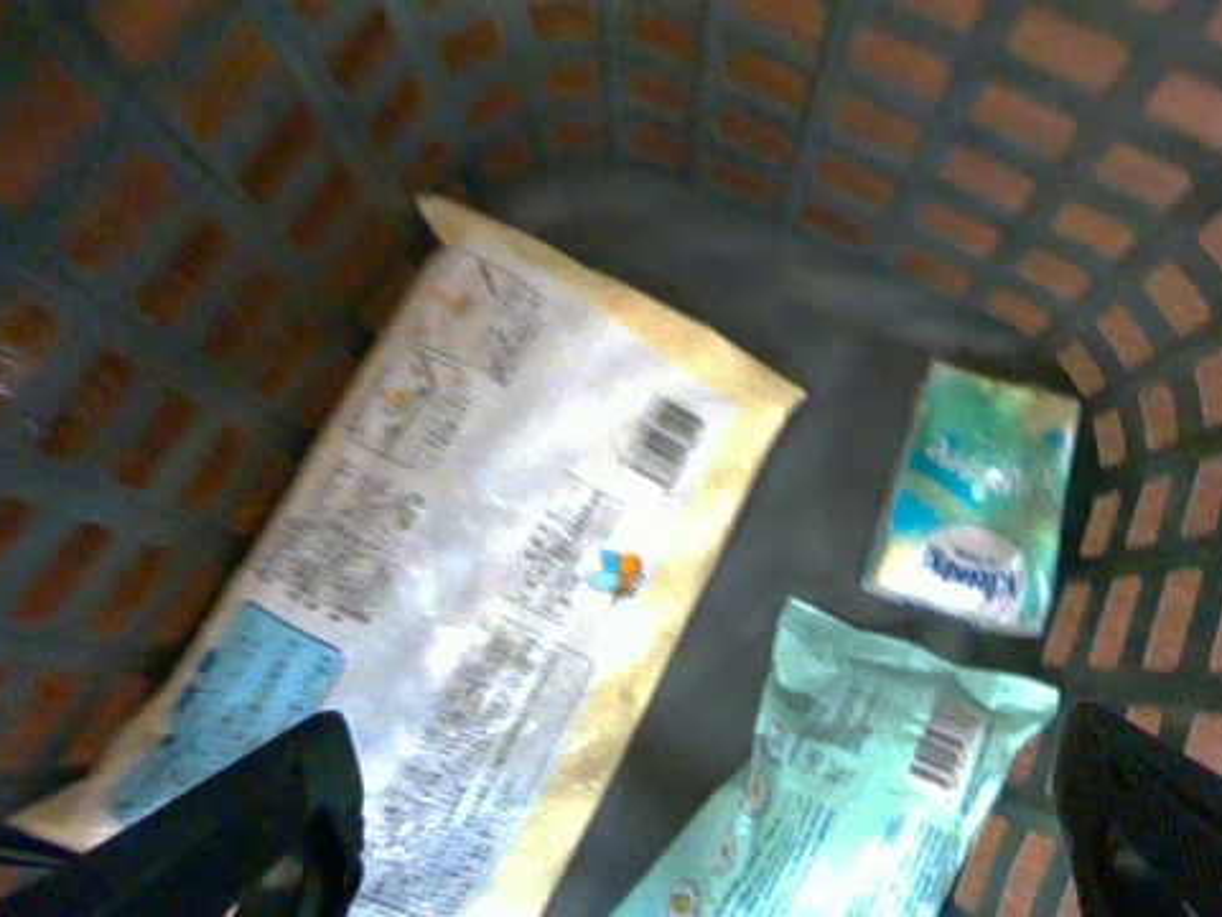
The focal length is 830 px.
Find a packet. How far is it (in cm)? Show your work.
Position in the image: (831, 836)
Endpoints: (753, 754), (957, 868)
Apparent size = sqrt((957 - 753)^2 + (868 - 754)^2) = 234 px
Actual size: about 6.3 cm
Depth = focal length * actual size / apparent size = 830 * 6.3 / 234 = 22.3 cm
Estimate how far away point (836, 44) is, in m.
0.215
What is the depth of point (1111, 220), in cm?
22.3
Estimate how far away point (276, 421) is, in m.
0.238
